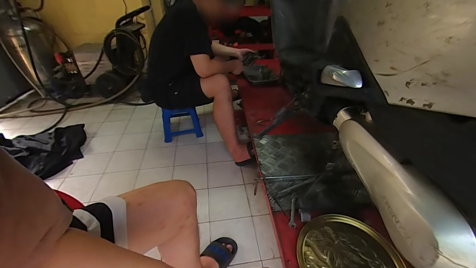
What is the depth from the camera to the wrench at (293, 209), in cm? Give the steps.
Opposite edges: (293, 193), (292, 227)
True size parallel to the image plane ≈ 10.7 cm
Apparent size = √((293 - 292)² + (227 - 193)²) = 34 px
Focal length ≈ 210 px
Depth = focal length · true size / apparent size = 210 · 10.7 / 34 = 66.1 cm
